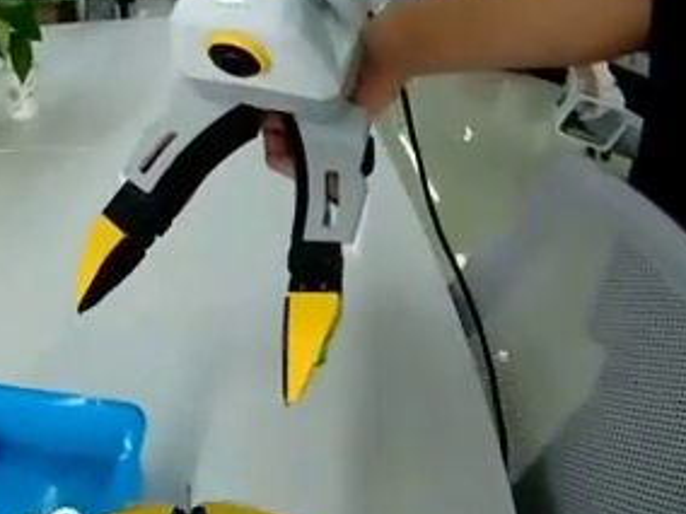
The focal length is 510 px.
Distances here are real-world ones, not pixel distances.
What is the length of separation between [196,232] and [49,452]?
0.847 ft

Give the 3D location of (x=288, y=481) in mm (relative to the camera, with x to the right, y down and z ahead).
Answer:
(-25, 126, 268)

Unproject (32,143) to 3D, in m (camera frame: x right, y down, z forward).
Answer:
(-0.413, -0.163, 0.590)

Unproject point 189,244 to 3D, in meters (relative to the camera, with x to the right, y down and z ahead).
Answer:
(-0.136, -0.011, 0.439)

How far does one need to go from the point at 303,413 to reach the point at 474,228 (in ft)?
6.67

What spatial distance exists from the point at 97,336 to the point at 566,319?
13.36 inches

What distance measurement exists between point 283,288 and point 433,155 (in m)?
2.54

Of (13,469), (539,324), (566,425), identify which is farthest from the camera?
(539,324)

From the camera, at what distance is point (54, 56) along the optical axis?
3.363ft

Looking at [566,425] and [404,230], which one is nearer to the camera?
[566,425]

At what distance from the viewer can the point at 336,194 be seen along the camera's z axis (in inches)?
8.85

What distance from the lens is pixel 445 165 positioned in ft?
9.00

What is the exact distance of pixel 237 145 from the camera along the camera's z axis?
24.4 cm

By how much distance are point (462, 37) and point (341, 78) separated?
111mm

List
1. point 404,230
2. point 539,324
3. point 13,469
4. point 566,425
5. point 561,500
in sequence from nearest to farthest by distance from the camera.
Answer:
point 13,469, point 561,500, point 566,425, point 539,324, point 404,230

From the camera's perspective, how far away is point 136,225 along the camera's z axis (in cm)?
22.8

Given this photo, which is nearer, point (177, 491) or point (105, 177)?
point (177, 491)

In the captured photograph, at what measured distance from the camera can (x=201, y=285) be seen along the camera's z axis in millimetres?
395

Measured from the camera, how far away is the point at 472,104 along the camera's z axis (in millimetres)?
3823

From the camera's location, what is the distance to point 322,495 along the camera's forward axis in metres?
0.26

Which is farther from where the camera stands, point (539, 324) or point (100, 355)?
point (539, 324)

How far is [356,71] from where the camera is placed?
24.4 centimetres

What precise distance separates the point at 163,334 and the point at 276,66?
227 millimetres
